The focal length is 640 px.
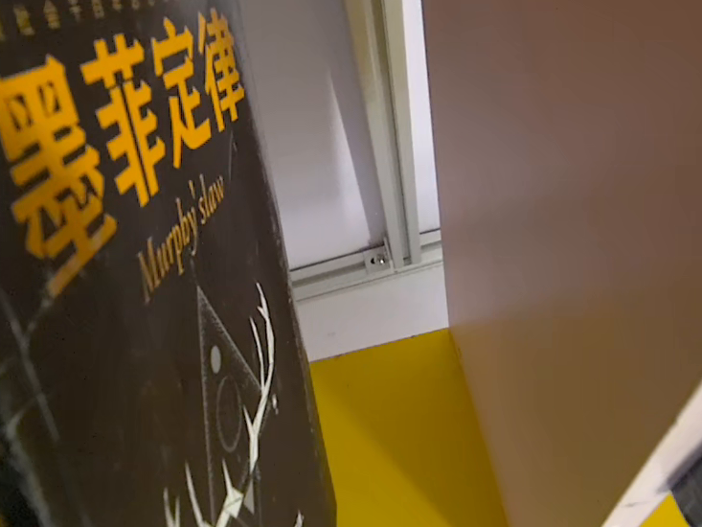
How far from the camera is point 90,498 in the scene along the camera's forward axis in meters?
0.07

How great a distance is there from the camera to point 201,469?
11.0 cm

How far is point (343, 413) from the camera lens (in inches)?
20.29

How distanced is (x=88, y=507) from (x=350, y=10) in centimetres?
32.1

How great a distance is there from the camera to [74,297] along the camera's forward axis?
0.07 metres

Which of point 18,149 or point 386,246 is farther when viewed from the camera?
point 386,246

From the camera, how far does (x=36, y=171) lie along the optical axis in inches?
2.70

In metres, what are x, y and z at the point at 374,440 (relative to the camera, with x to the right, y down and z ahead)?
(0.014, 0.126, 0.501)

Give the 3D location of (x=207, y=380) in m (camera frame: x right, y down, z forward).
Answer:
(-0.027, 0.020, 0.117)

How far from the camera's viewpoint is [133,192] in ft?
0.30

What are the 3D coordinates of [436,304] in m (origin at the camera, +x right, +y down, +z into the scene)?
(0.085, 0.041, 0.714)

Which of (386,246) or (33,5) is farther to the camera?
(386,246)

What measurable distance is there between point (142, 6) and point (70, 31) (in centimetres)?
2.7

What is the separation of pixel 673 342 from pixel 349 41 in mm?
330

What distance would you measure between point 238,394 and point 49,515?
6.9 cm

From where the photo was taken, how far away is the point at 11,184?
6.4 centimetres

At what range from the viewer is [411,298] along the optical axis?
2.363 feet

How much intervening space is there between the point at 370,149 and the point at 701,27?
0.44 meters

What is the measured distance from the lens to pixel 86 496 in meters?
0.07
